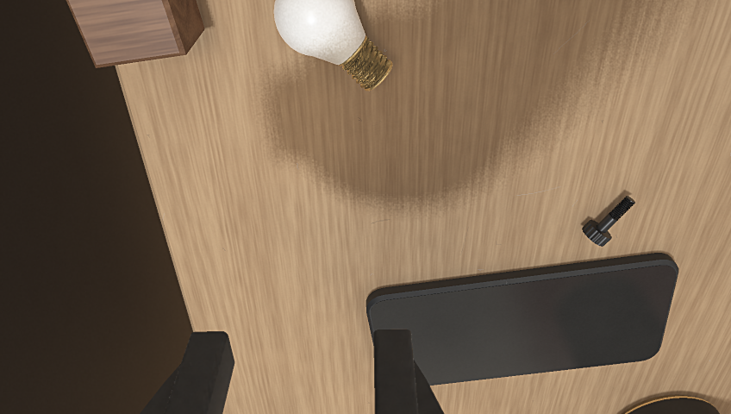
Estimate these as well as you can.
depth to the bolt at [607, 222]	23.6 centimeters
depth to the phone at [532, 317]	26.8 centimeters
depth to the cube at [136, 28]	16.3 centimeters
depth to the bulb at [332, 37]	17.1 centimeters
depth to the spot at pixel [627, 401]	32.2 centimeters
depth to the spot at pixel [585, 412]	32.8 centimeters
